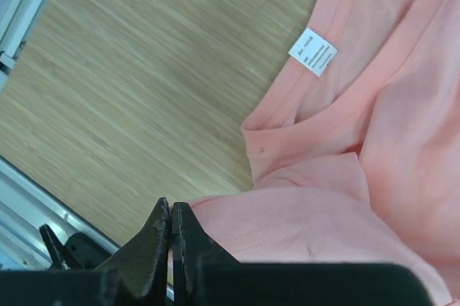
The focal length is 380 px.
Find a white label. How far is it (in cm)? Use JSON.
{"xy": [313, 52], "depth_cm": 30.9}
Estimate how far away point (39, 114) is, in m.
0.38
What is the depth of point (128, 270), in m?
0.08
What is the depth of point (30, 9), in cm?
37.1
